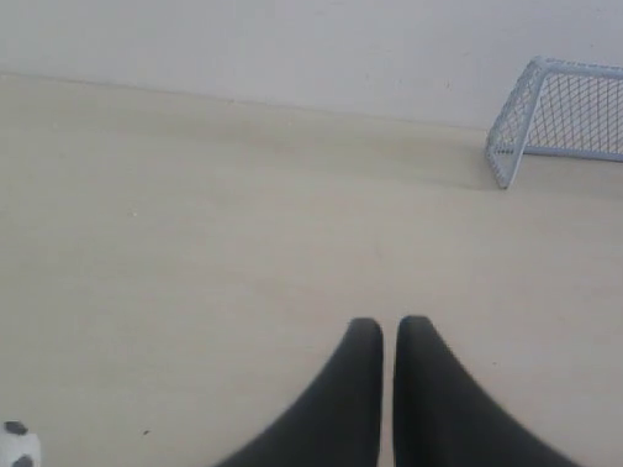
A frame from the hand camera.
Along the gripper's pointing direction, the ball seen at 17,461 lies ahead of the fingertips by 11.7 centimeters.
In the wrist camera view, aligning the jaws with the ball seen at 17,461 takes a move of 16.7 centimeters left and 11.9 centimeters down.
